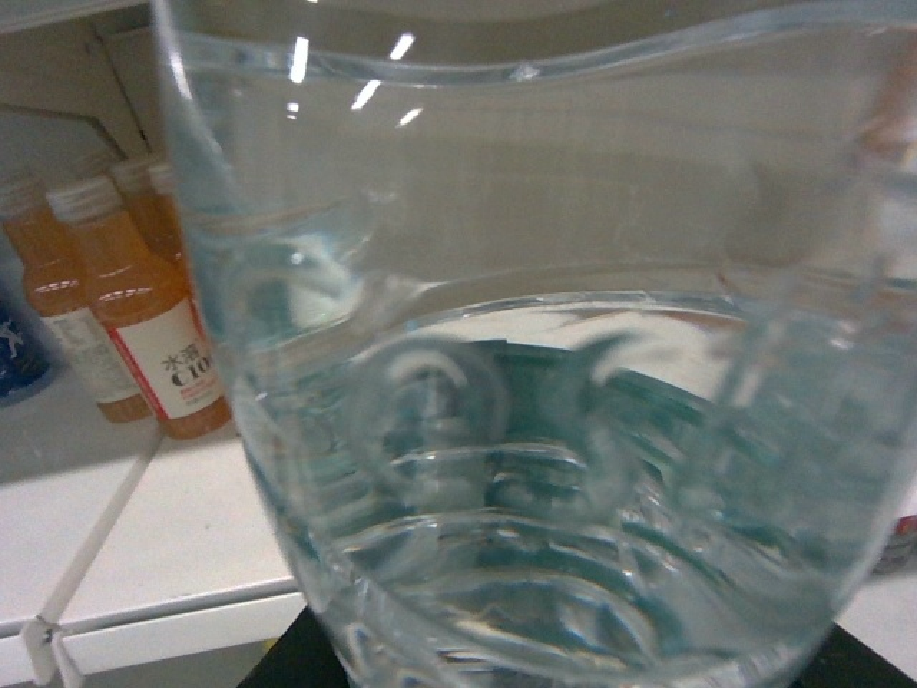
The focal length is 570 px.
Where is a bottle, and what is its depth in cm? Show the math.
Pixel: (138, 293)
Opposite edges: (72, 185), (216, 426)
Apparent size = sqrt((216 - 72)^2 + (426 - 185)^2) = 281 px
Physical size ≈ 19.3 cm
Depth = focal length * physical size / apparent size = 570 * 19.3 / 281 = 39.1 cm
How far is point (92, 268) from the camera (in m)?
0.384
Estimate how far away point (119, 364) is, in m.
0.451
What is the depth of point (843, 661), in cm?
6.9
